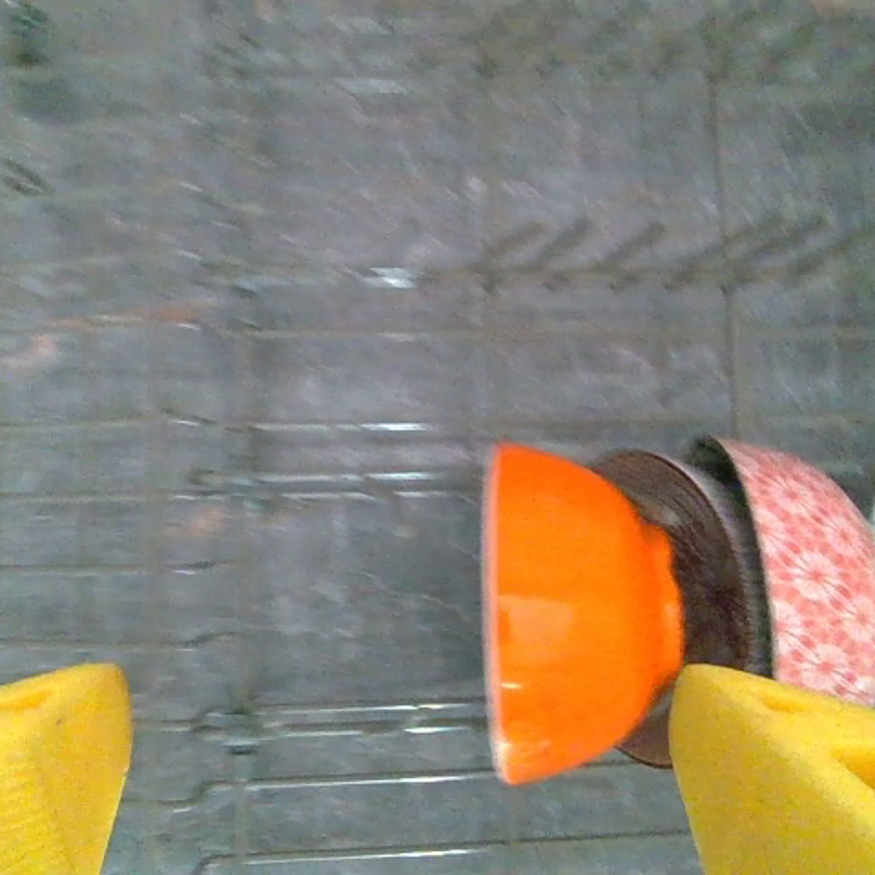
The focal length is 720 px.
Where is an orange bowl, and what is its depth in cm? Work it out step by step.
Position in the image: (584, 615)
Edges: (583, 467), (583, 762)
Size in the image = 762 - 467 = 295 px
Physical size ≈ 9.2 cm
Depth = focal length · physical size / size in the image = 720 · 9.2 / 295 = 22.5 cm
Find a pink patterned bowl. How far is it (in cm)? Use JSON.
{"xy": [826, 591], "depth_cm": 20.4}
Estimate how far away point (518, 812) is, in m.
0.320
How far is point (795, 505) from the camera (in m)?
0.216
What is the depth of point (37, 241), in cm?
33.9
